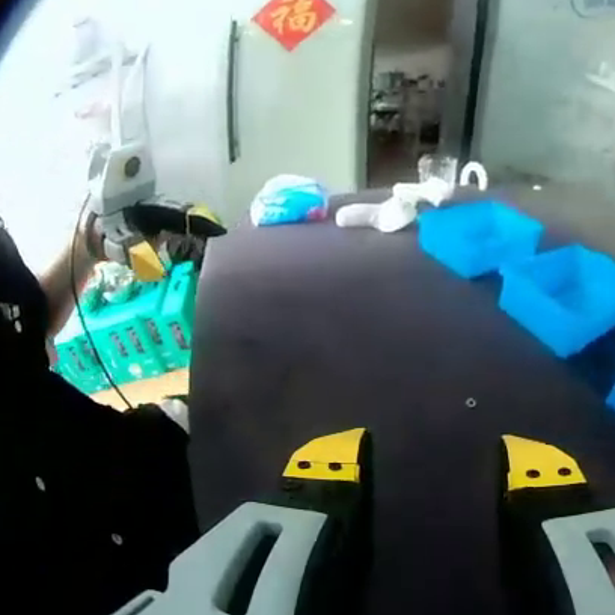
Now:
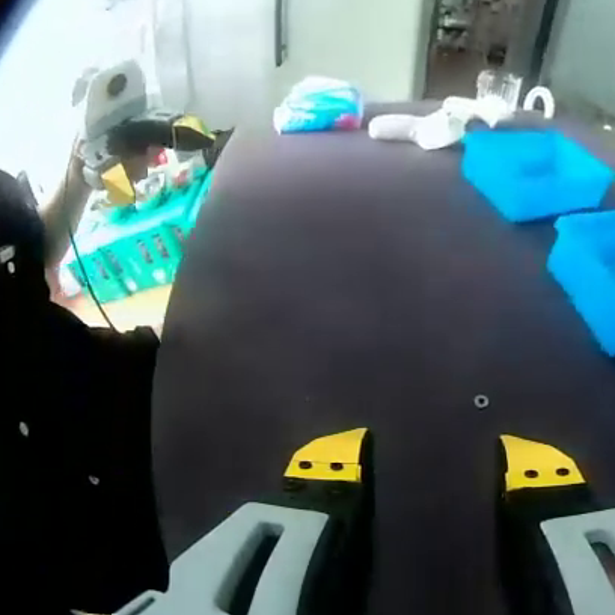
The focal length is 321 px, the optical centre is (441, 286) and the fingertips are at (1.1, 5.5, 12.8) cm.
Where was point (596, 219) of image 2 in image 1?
[533, 261]
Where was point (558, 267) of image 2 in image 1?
[508, 304]
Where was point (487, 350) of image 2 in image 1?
[464, 371]
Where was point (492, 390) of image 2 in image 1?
[476, 396]
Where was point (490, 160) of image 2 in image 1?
[441, 231]
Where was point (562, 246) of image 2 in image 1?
[508, 286]
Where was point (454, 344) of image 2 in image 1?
[437, 371]
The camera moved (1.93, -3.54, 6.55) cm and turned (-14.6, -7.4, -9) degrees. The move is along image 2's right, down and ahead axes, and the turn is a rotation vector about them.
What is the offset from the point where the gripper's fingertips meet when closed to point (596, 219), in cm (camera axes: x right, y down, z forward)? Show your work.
Same point in image 1: (533, 261)
Lens distortion: too large to triangulate
Estimated depth ~ 26.4 cm
Right of the camera ~ 14.1 cm
Down from the camera ~ -6.2 cm
From the fingertips = (right, down, depth) - fingertips = (14.1, -6.2, 26.4) - (1.1, 5.5, 12.8) = (13.0, -11.7, 13.6) cm
Would closing now pinch that exact spot? no
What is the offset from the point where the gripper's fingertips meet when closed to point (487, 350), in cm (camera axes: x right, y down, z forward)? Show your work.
Same point in image 1: (464, 371)
Lens distortion: small
Corrected for the turn = (464, 371) rotated by (14.6, 7.4, 9) degrees = (498, 294)
Shift in y = 294 - 350 = -56 px
Pixels from centre = 294 - 286 = 8 px
Depth = (focal length * move down - pixels from centre * move ahead) / shift = (321 * (-3.54) - 8 * 6.55) / (-56) = (-1136.34 - 52.4) / (-56) = -1188.74 / (-56) = 21.2 cm
Right of the camera = (x - centre x) * depth / focal length = (487 - 441) * 21.2 / 321 = 3.0 cm
Down from the camera = (y - centre y) * depth / focal length = (350 - 286) * 21.2 / 321 = 4.2 cm
From the fingertips = (right, down, depth) - fingertips = (3.0, 4.2, 21.2) - (1.1, 5.5, 12.8) = (1.9, -1.3, 8.4) cm
Would closing now pinch that exact spot? no
